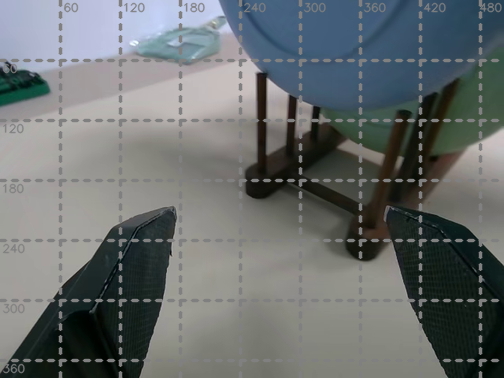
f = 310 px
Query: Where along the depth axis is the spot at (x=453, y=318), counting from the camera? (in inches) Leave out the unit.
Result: 2.7
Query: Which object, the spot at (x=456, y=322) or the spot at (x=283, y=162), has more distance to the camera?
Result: spot at (x=283, y=162)
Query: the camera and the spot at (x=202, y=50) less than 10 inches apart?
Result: No
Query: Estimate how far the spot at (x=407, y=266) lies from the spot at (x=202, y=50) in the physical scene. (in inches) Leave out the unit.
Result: 23.4
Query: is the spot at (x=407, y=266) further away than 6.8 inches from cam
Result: No
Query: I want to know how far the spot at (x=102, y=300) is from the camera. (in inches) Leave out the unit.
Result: 2.3
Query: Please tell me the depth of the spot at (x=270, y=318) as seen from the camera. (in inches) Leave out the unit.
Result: 6.4
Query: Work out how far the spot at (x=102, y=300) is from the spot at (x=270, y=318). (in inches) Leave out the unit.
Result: 4.8
